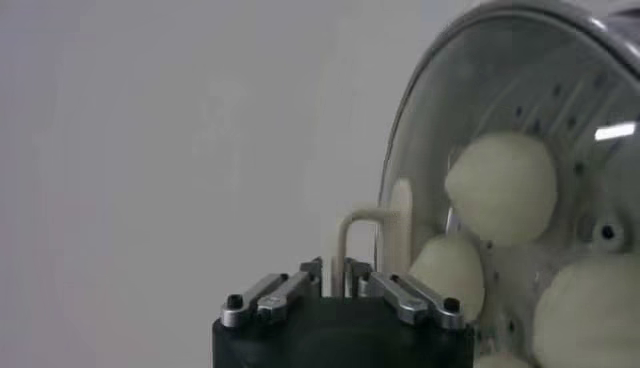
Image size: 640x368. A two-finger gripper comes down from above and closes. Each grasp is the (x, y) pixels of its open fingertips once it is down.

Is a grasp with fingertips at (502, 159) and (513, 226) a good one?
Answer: No

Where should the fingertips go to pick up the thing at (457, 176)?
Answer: [[495, 130], [518, 260]]

